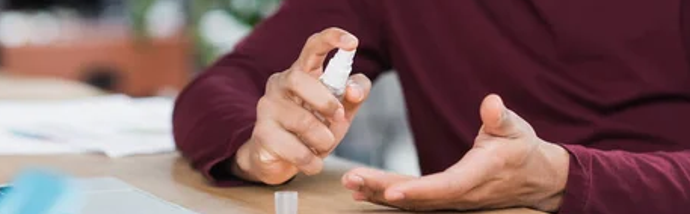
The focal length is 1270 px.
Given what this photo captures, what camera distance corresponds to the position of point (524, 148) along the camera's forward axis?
93cm

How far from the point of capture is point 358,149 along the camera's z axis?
248 cm

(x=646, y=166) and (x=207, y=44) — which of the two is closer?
(x=646, y=166)

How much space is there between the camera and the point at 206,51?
4.02m

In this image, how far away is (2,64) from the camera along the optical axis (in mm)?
3873

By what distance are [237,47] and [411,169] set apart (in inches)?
28.7

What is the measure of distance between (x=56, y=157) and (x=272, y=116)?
1.22 feet

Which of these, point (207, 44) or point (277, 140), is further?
point (207, 44)

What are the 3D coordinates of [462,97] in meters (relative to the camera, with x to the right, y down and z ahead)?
(0.13, -0.01, 1.37)

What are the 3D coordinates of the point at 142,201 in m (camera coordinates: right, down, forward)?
(-0.15, 0.07, 0.93)

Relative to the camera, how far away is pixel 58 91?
6.98 feet

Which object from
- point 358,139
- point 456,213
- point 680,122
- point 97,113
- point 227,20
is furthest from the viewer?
point 227,20

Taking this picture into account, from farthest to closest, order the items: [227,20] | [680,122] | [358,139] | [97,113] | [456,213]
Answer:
[227,20] → [358,139] → [97,113] → [680,122] → [456,213]

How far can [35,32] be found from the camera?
4108mm

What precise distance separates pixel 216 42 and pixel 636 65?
2.92 meters

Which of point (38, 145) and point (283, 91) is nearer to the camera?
point (283, 91)

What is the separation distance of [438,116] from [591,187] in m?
0.43

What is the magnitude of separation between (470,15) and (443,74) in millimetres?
71

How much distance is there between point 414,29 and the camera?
1.41 m

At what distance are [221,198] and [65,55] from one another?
3056mm

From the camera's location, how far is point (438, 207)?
0.91m

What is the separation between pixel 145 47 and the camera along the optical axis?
4.14m

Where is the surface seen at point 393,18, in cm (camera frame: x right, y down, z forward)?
(5, -10, 141)
